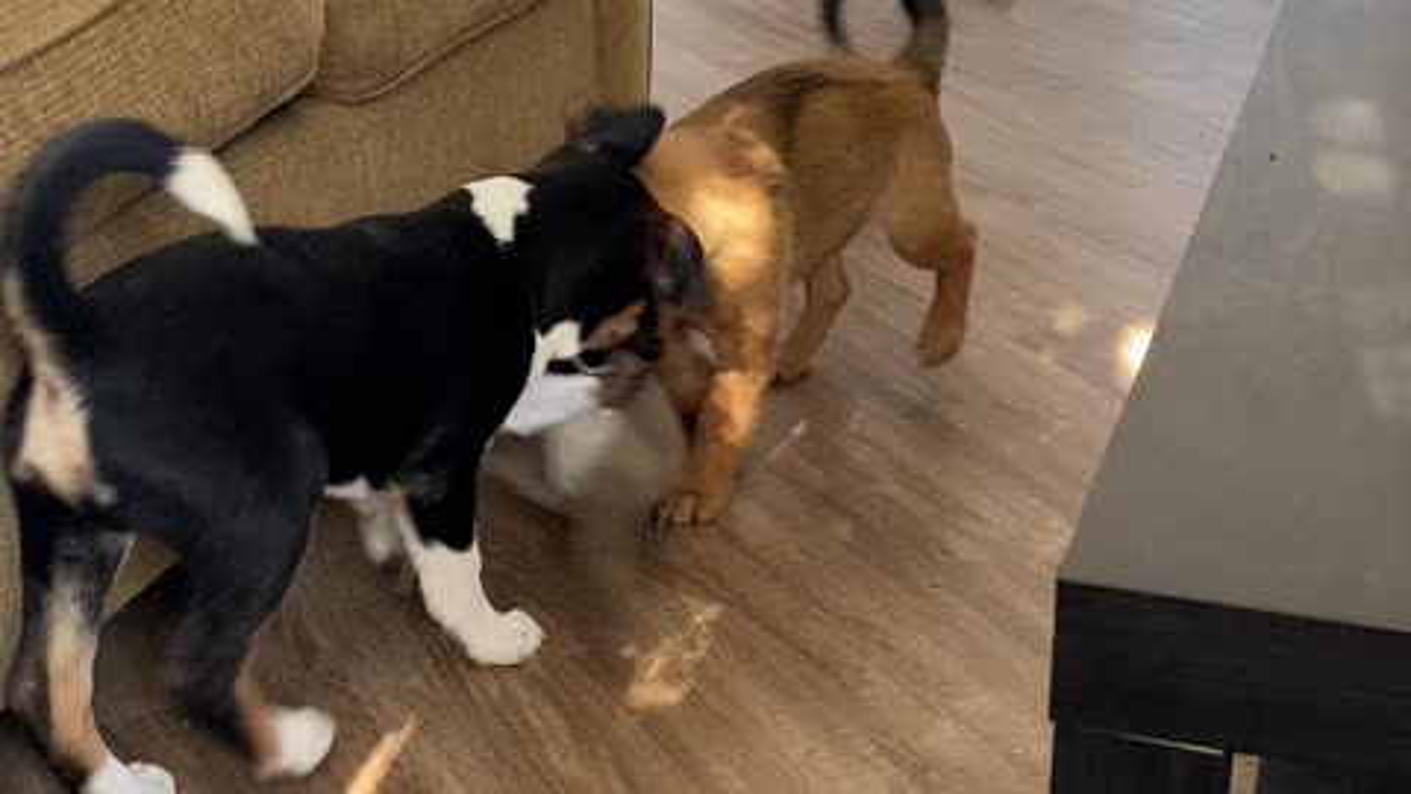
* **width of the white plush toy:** 10 cm
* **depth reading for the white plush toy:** 205 cm
